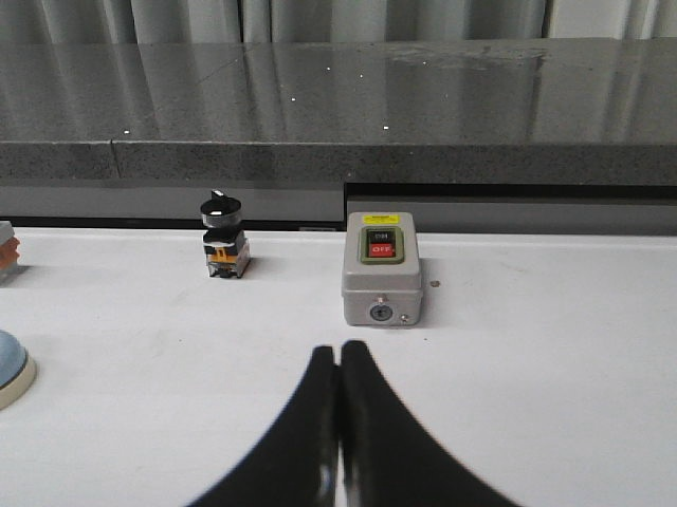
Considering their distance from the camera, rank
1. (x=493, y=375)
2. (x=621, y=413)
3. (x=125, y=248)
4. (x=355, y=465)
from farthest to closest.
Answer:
1. (x=125, y=248)
2. (x=493, y=375)
3. (x=621, y=413)
4. (x=355, y=465)

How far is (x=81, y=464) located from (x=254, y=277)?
0.660 ft

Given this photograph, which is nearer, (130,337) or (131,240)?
(130,337)

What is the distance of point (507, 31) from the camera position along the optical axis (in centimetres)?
106.8

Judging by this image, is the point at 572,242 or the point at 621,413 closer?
the point at 621,413

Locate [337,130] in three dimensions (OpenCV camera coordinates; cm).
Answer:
(-0.5, -11.1, 51.1)

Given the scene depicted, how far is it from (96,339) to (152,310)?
46 millimetres

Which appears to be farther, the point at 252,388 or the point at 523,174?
the point at 523,174

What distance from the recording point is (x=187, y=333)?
0.39m

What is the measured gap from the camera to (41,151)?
515 millimetres

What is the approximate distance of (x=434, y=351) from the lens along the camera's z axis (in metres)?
0.36

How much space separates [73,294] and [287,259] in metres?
0.18

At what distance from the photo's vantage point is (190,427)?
0.32 metres

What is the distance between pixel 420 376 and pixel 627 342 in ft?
0.49

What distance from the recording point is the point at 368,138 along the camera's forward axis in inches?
19.06

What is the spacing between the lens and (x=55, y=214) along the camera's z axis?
1.827ft

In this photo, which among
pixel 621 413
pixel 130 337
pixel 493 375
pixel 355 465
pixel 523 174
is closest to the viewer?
pixel 355 465

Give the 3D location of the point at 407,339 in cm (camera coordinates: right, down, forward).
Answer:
(4.7, 7.0, 37.5)

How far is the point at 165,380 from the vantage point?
0.35 metres

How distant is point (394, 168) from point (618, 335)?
0.23 meters

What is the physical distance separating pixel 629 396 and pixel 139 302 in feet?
1.19

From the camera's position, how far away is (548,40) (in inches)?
36.92

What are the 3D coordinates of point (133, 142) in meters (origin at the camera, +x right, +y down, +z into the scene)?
(-0.201, -0.097, 0.501)
